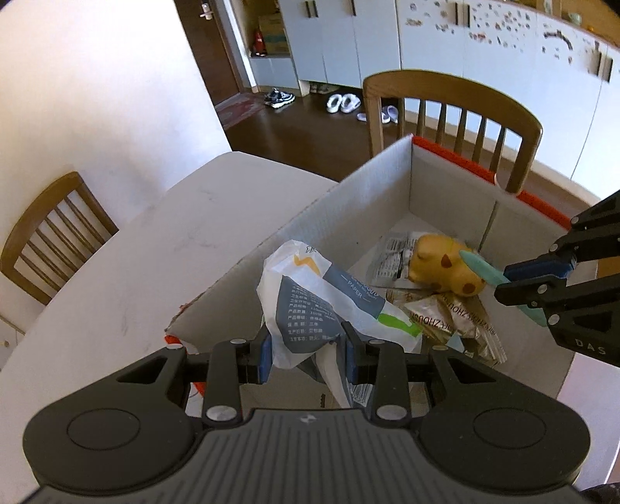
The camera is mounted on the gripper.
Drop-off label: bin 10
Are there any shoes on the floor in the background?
Yes, there are.
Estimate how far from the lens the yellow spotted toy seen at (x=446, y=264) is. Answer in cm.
approximately 21.8 cm
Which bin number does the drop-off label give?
Bin 10
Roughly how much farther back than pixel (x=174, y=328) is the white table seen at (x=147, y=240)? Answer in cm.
approximately 21.4 cm
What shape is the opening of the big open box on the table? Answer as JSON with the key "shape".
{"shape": "rectangular"}
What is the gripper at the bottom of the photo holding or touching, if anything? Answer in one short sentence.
It is holding a crumpled white and dark blue-grey plastic package.
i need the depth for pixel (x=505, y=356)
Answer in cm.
approximately 19.3 cm
